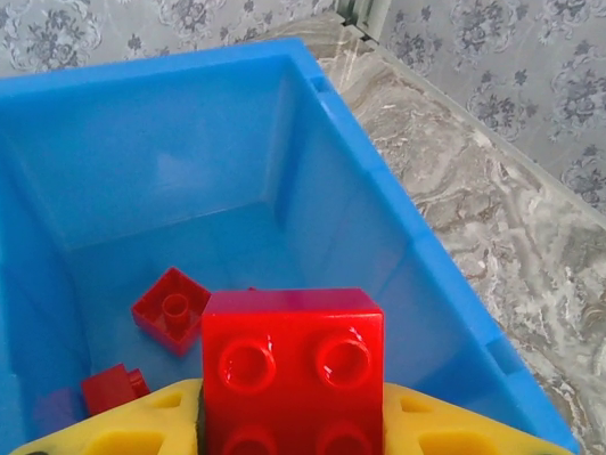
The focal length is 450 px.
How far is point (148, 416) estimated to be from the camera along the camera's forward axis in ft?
0.24

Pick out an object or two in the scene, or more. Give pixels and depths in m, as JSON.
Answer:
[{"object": "bin", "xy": [141, 161], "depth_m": 0.226}, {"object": "red brick", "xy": [293, 405], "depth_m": 0.075}]

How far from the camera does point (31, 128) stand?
7.23 inches

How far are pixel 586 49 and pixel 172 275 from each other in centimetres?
36.8

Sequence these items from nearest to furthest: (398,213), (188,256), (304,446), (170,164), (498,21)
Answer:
(304,446)
(398,213)
(170,164)
(188,256)
(498,21)

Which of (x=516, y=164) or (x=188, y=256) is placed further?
(x=516, y=164)

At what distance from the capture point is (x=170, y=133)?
0.22m

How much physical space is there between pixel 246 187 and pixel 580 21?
303 millimetres

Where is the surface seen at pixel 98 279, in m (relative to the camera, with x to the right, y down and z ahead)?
(-0.115, 0.030, 0.246)

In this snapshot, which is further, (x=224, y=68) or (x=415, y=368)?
(x=224, y=68)

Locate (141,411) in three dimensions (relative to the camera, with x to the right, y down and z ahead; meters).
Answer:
(-0.028, 0.031, 0.074)

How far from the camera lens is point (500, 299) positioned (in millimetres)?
290

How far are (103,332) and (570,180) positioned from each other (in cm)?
42.2

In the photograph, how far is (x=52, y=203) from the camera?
21.7 centimetres

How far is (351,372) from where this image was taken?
0.247 ft

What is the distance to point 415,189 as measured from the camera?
334mm

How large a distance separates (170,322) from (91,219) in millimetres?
73

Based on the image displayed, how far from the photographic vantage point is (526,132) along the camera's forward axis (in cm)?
44.1
